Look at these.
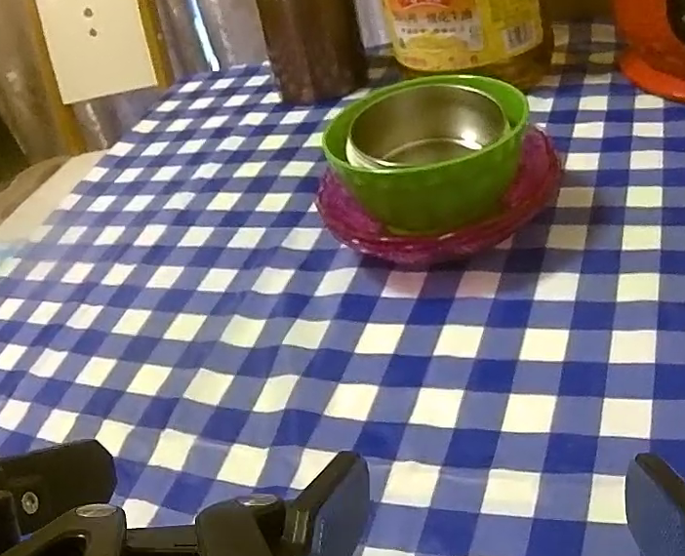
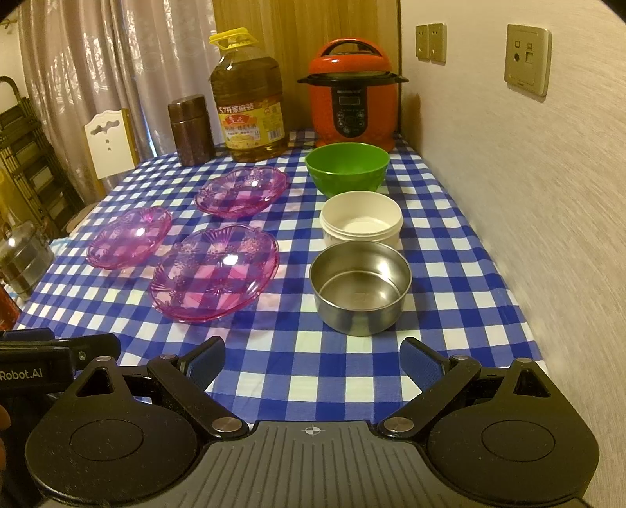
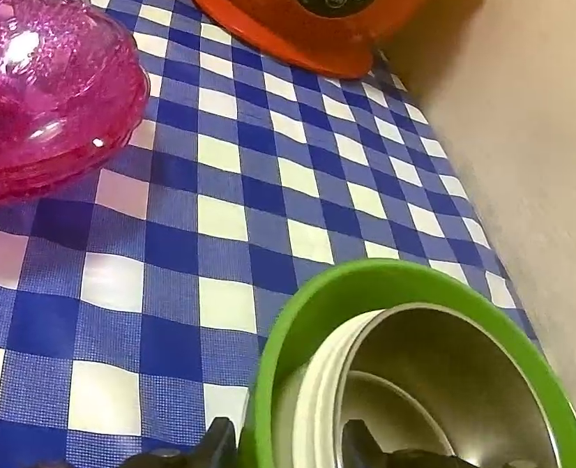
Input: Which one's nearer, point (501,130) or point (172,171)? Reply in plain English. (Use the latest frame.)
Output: Point (172,171), it seems.
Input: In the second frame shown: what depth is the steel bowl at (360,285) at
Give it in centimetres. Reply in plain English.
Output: The camera is 36.4 cm from the steel bowl at (360,285).
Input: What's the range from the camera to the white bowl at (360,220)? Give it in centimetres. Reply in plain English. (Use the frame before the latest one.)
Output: Roughly 46.4 cm.
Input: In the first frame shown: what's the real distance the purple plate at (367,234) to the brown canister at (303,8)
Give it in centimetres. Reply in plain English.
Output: Estimated: 37.7 cm.
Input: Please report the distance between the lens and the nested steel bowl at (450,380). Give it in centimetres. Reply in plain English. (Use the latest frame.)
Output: 18.6 cm.
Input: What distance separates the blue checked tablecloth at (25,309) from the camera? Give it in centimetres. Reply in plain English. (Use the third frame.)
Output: Its depth is about 18.7 cm.
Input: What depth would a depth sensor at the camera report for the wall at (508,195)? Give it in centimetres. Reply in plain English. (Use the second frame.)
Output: It's 32.4 cm away.
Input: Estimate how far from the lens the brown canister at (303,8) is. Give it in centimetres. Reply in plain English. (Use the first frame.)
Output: Estimated at 77.0 cm.
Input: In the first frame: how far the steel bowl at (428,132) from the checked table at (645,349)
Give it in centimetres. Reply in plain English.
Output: Roughly 24.1 cm.
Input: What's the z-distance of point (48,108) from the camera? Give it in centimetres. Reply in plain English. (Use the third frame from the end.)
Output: It's about 228.7 cm away.
